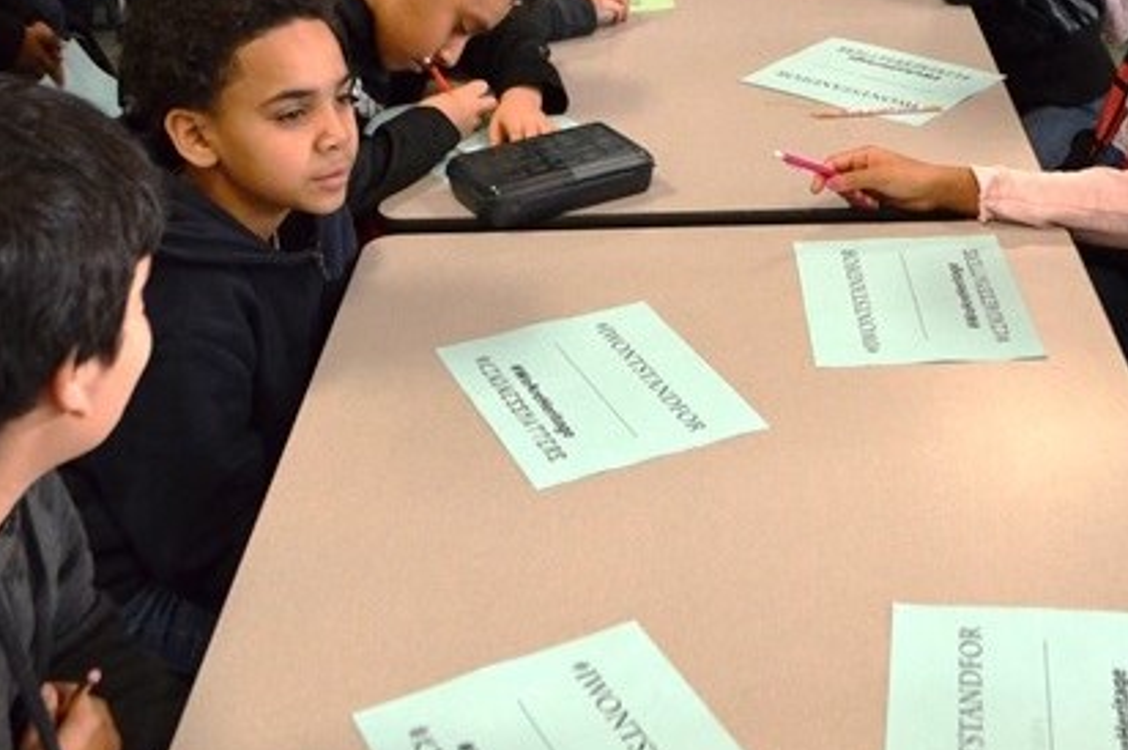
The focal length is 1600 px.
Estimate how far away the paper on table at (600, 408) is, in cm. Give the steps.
Edge pixels: (438, 350), (765, 428)
Real span ≈ 26.6 cm
Apparent span = √((765 - 438)² + (428 - 350)²) = 336 px
Distance from the camera = focal length × real span / apparent span = 1600 × 26.6 / 336 = 126.7 cm
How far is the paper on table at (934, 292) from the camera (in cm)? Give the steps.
Edge pixels: (803, 305), (1023, 295)
Real span ≈ 19.2 cm
Apparent span = √((1023 - 803)² + (305 - 295)²) = 220 px
Distance from the camera = focal length × real span / apparent span = 1600 × 19.2 / 220 = 139.6 cm
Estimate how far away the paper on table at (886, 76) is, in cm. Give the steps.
Edge pixels: (758, 68), (994, 88)
Real span ≈ 27.9 cm
Apparent span = √((994 - 758)² + (88 - 68)²) = 237 px
Distance from the camera = focal length × real span / apparent span = 1600 × 27.9 / 237 = 188.4 cm
